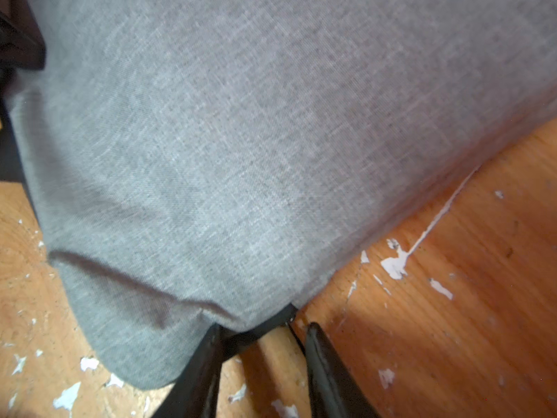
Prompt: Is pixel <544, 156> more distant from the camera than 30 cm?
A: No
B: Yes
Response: A

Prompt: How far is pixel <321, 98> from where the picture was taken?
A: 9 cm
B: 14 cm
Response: A

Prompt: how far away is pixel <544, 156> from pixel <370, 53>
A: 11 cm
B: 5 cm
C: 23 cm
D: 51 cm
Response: A

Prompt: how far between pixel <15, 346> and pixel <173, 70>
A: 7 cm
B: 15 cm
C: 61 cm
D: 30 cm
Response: B

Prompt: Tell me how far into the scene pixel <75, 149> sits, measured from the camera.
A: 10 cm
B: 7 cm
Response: A

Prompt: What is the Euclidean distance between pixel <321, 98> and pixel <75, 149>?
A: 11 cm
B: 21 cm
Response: A

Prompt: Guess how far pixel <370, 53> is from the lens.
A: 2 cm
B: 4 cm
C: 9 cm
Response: C

